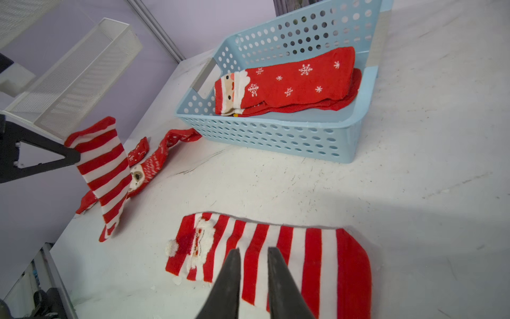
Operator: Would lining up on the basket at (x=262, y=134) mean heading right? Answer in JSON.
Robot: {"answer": true}
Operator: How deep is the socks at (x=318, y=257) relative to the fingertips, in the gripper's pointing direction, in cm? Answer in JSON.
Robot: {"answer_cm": 5.4}
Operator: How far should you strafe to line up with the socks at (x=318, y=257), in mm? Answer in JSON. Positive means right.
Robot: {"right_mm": 64}
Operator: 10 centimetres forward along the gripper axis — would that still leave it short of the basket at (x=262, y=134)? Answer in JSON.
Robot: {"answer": true}
